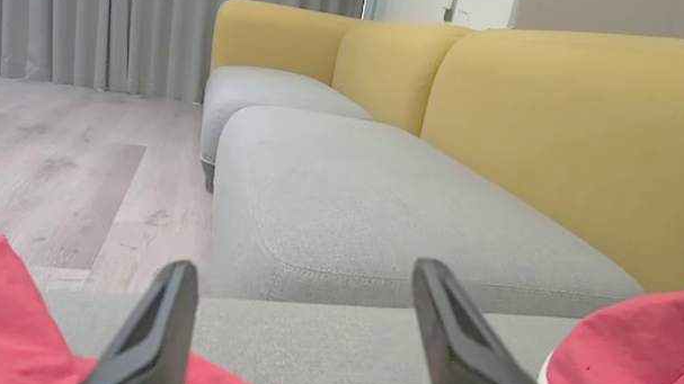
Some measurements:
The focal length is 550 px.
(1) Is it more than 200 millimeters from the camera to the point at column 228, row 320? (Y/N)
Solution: Y
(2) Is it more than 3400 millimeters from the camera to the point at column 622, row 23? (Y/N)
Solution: N
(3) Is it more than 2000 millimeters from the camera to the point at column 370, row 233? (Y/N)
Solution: N
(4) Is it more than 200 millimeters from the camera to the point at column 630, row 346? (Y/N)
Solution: Y
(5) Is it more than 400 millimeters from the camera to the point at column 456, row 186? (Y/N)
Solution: Y
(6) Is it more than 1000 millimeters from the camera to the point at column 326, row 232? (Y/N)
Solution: N
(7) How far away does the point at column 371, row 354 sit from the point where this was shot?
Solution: The point at column 371, row 354 sits 379 millimeters from the camera.
